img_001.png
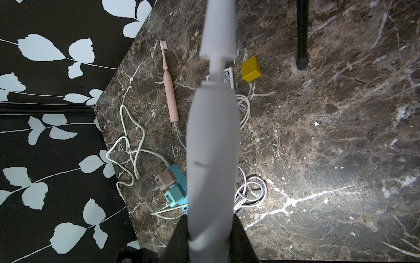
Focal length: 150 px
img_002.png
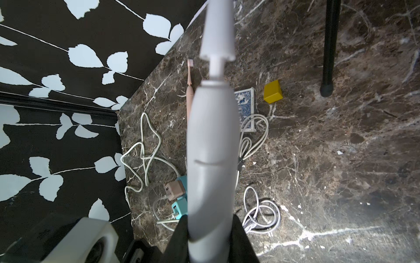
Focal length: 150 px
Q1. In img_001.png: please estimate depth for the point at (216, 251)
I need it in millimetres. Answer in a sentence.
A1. It's about 69 mm away.

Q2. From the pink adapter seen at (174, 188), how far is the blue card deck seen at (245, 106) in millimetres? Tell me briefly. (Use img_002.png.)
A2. Estimated: 273 mm.

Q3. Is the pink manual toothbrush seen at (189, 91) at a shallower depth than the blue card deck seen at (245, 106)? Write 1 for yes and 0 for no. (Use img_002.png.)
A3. 0

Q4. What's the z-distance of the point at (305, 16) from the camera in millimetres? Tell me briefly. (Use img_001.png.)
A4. Roughly 193 mm.

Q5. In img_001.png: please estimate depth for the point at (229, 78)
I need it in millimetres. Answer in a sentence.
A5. Its depth is about 319 mm.

